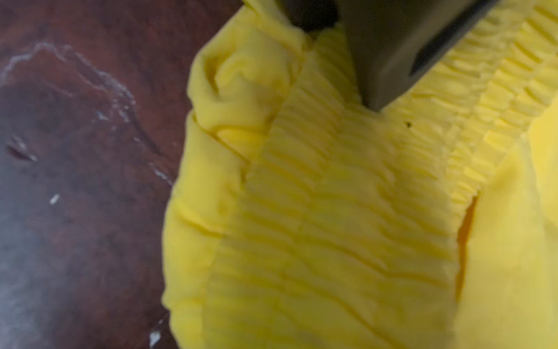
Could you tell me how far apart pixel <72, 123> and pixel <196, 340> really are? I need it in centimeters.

About 6.0 centimeters

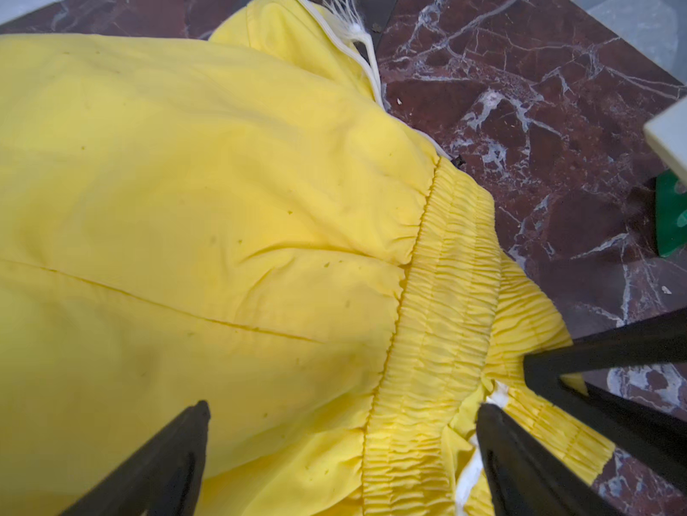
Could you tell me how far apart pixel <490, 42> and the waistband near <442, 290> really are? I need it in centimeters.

About 27.6 centimeters

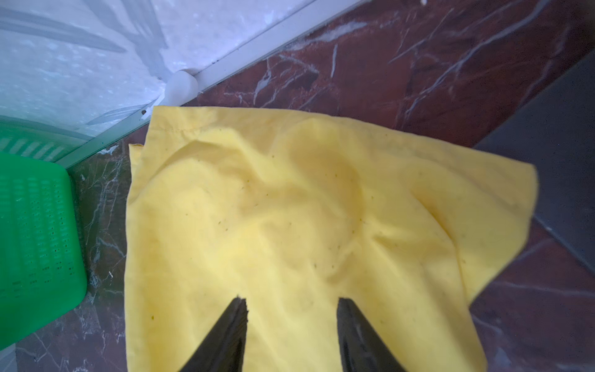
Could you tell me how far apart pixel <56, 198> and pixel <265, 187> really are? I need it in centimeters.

About 33.4 centimeters

